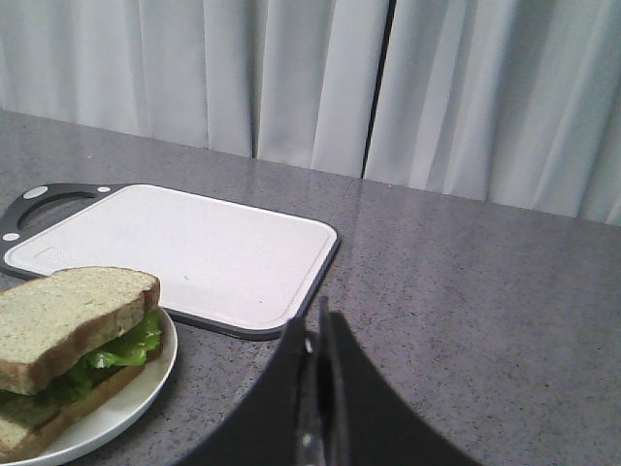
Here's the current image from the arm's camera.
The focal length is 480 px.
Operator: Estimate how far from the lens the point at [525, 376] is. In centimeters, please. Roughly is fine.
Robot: 40cm.
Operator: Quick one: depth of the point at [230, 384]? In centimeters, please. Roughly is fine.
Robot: It's roughly 36cm from the lens.
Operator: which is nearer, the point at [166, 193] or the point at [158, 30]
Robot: The point at [166, 193] sits closer.
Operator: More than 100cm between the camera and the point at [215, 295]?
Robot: No.
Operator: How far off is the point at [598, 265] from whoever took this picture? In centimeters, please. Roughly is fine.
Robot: It's 60cm away.
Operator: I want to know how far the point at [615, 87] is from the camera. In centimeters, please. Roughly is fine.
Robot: Depth: 65cm.
